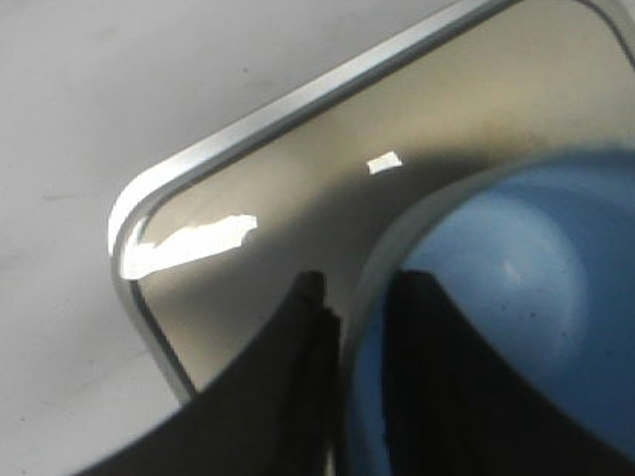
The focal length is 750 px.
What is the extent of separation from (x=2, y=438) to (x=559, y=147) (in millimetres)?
169

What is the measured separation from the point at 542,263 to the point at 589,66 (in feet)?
0.166

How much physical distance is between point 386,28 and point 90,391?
132mm

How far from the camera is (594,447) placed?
0.249ft

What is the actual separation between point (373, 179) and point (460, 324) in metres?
0.079

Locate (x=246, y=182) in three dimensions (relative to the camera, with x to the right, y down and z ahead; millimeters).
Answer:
(-17, -13, 178)

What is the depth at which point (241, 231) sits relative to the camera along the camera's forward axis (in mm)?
179

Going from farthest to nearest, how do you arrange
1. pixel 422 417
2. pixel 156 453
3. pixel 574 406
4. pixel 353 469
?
pixel 574 406, pixel 353 469, pixel 422 417, pixel 156 453

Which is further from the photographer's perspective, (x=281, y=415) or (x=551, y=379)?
(x=551, y=379)

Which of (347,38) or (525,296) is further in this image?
(347,38)

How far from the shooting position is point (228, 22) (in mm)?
213

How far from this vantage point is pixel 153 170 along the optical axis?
8.41 inches

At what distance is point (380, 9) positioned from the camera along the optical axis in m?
0.214

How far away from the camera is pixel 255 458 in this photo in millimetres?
71

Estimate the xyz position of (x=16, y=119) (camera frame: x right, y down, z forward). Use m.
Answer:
(-0.084, -0.033, 0.214)

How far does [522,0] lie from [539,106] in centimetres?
2.6

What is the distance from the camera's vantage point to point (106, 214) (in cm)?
21.6

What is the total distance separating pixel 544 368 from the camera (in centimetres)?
17.9

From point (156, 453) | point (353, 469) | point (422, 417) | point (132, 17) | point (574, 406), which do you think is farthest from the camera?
point (132, 17)

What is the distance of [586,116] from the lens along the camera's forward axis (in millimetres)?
179

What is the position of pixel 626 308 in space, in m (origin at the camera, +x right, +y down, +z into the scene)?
(0.069, 0.016, 0.165)

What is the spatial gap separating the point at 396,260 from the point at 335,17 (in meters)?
0.083

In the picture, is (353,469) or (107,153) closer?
(353,469)
